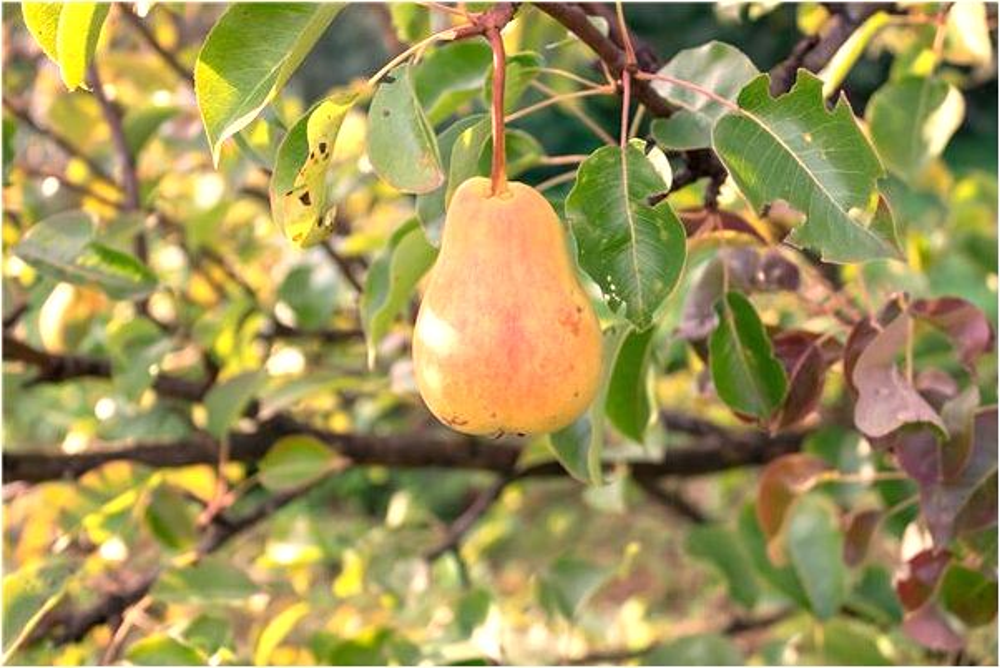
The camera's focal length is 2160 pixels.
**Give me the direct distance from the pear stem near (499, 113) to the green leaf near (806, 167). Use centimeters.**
12.3 centimeters

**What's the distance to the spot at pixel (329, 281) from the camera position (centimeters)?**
125.6 centimeters

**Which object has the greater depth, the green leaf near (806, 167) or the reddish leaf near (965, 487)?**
The reddish leaf

